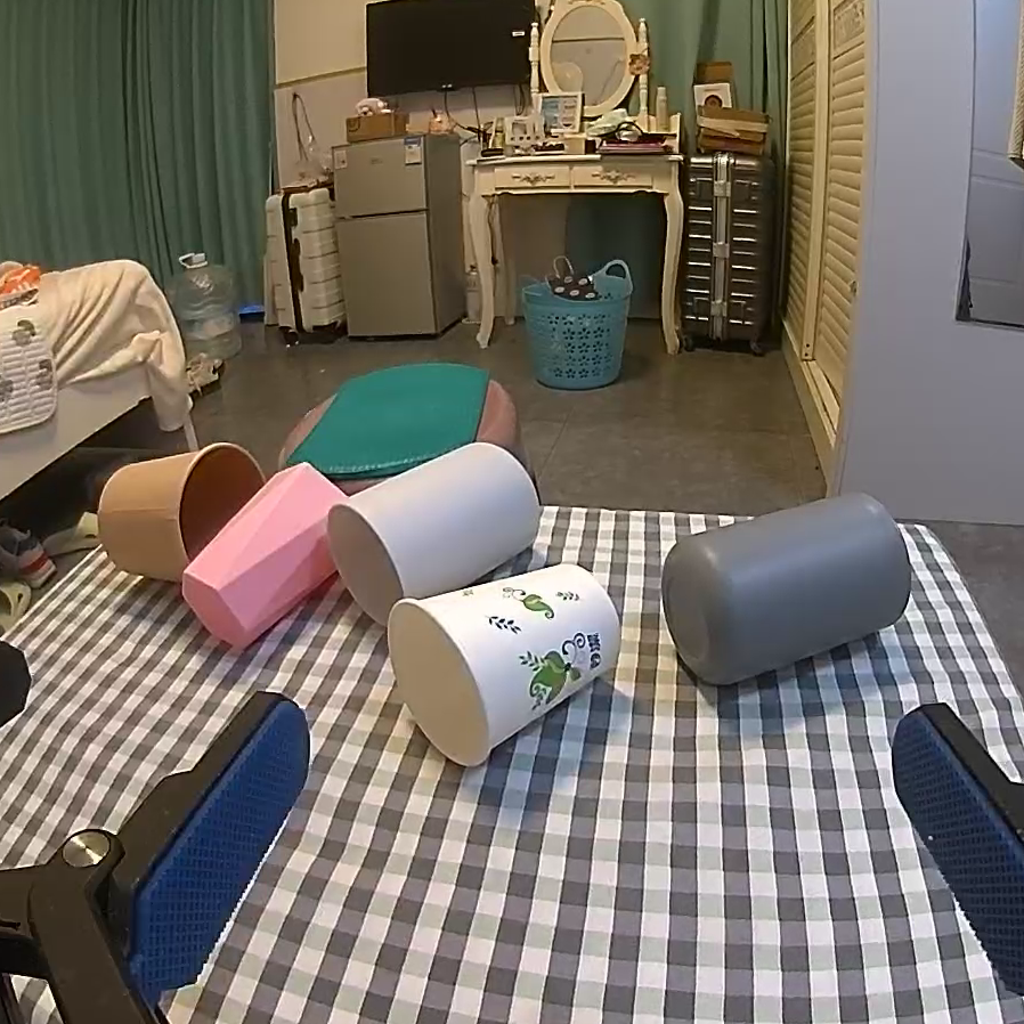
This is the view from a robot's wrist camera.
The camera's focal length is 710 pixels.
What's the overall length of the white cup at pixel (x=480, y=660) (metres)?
0.097

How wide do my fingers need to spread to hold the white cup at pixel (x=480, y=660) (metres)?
0.058

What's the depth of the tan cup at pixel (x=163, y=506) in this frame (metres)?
0.332

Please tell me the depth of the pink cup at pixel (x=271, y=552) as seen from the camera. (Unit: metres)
0.334

